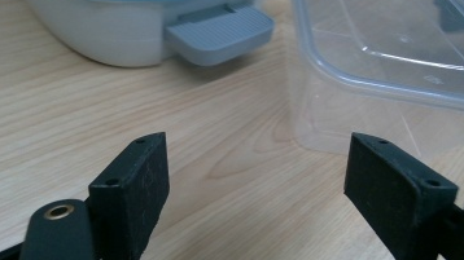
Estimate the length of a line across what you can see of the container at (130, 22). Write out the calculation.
True span ≈ 14.1 cm
Edge pixels: (44, 23), (272, 23)
Span in pixels = 272 - 44 = 228 px
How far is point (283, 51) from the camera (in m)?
0.22
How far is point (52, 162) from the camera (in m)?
0.13
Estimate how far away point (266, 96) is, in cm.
18.5
